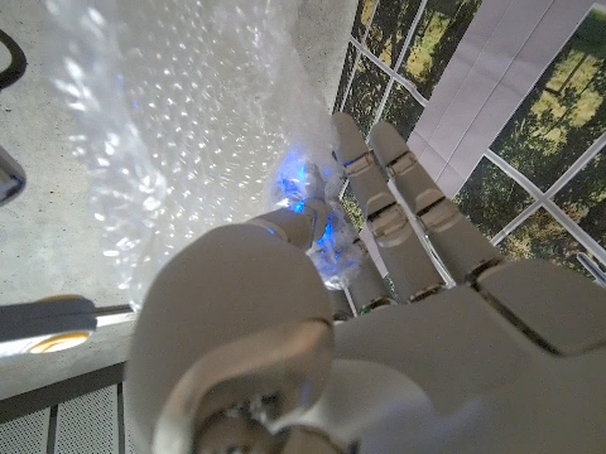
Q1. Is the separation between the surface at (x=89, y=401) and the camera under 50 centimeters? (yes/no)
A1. No

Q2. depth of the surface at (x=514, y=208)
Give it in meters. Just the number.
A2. 0.414

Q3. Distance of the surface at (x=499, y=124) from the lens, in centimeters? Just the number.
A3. 42.9

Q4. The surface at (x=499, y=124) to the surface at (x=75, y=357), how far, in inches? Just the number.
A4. 59.8

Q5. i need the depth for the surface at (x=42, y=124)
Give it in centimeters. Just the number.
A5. 64.6

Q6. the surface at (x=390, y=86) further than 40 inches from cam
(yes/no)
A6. No

